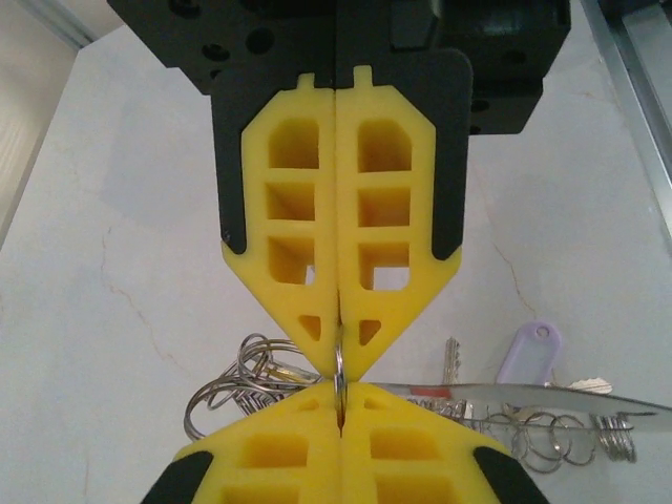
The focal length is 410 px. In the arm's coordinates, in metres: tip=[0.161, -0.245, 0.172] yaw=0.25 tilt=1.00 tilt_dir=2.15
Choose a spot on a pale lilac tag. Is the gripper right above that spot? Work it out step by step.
Pale lilac tag: pixel (530, 352)
Going straight down, the gripper lands at: (477, 436)
Gap right in the picture ≈ 0.034 m
Gap up in the picture ≈ 0.042 m
Picture right, in the arm's axes = (cos(yaw), sin(yaw)) = (cos(0.25), sin(0.25)) = (0.969, 0.247)
Picture up, in the arm's axes = (-sin(yaw), cos(yaw)) = (-0.247, 0.969)
Move = gap right · picture right + gap up · picture up = 0.034 · (0.969, 0.247) + 0.042 · (-0.247, 0.969) = (0.023, 0.049) m
Target = tip + move = (0.161, -0.245) + (0.023, 0.049) = (0.184, -0.196) m
Distance to move = √(0.023² + 0.049²) = 0.054 m
Lined up (within 0.02 m)? 0.054 ≥ 0.02, so no
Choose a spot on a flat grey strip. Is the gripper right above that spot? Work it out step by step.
Flat grey strip: pixel (525, 398)
Going straight down, the gripper lands at: (477, 436)
Gap right in the picture ≈ 0.028 m
Gap up in the picture ≈ 0.018 m
Picture right, in the arm's axes = (cos(yaw), sin(yaw)) = (cos(0.25), sin(0.25)) = (0.969, 0.247)
Picture up, in the arm's axes = (-sin(yaw), cos(yaw)) = (-0.247, 0.969)
Move = gap right · picture right + gap up · picture up = 0.028 · (0.969, 0.247) + 0.018 · (-0.247, 0.969) = (0.023, 0.024) m
Target = tip + move = (0.161, -0.245) + (0.023, 0.024) = (0.184, -0.221) m
Distance to move = √(0.023² + 0.024²) = 0.033 m
Lined up (within 0.02 m)? 0.033 ≥ 0.02, so no
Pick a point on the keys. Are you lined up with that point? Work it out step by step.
Keys: pixel (452, 362)
Going straight down, the gripper lands at: (477, 436)
Gap right in the picture ≈ -0.008 m
Gap up in the picture ≈ 0.040 m
Picture right, in the arm's axes = (cos(yaw), sin(yaw)) = (cos(0.25), sin(0.25)) = (0.969, 0.247)
Picture up, in the arm's axes = (-sin(yaw), cos(yaw)) = (-0.247, 0.969)
Move = gap right · picture right + gap up · picture up = -0.008 · (0.969, 0.247) + 0.040 · (-0.247, 0.969) = (-0.018, 0.037) m
Target = tip + move = (0.161, -0.245) + (-0.018, 0.037) = (0.143, -0.208) m
Distance to move = √((-0.018)² + 0.037²) = 0.041 m
Lined up (within 0.02 m)? 0.041 ≥ 0.02, so no
